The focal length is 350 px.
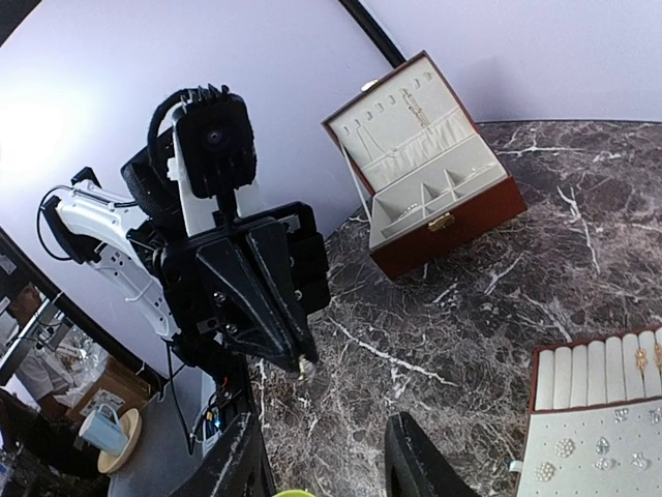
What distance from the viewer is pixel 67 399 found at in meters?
0.73

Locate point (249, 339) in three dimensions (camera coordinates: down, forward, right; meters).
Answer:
(0.048, 0.183, -0.038)

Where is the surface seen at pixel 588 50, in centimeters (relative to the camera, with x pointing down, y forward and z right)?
(-30.0, 37.0, 40.2)

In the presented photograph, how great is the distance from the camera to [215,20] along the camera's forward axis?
0.67 m

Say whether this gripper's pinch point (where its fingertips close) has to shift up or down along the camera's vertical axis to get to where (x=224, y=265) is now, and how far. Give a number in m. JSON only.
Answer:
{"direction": "up", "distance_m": 0.044}

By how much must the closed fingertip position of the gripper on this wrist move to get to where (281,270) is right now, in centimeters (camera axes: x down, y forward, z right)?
(-4.2, 7.7, -1.9)

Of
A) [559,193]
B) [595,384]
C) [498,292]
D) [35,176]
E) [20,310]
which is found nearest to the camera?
[595,384]

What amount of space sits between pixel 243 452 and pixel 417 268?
0.46 metres

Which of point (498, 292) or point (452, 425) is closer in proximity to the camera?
point (452, 425)

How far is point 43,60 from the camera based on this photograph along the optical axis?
1.857 ft

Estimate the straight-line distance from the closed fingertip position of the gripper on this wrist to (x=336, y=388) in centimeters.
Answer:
36.4

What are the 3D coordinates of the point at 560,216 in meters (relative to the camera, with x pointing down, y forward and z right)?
(-0.040, 0.370, 0.295)

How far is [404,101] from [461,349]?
1.402 feet

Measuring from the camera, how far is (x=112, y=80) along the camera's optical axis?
639mm

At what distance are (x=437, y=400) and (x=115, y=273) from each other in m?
0.47

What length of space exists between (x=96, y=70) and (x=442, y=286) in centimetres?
82.1

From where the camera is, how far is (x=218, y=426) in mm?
534

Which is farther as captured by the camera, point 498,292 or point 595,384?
point 498,292

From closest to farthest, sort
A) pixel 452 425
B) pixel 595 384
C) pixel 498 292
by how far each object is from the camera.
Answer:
1. pixel 595 384
2. pixel 452 425
3. pixel 498 292

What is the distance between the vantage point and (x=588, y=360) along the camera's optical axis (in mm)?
219

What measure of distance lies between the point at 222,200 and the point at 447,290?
12.98 inches

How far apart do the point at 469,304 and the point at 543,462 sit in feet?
0.72

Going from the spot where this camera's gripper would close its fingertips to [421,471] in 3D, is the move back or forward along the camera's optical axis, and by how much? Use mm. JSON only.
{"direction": "back", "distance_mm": 31}

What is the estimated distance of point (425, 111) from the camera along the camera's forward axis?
0.57 metres

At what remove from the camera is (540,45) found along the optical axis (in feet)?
1.45

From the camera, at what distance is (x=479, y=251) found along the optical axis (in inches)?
17.27

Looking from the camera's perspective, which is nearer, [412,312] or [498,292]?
[498,292]
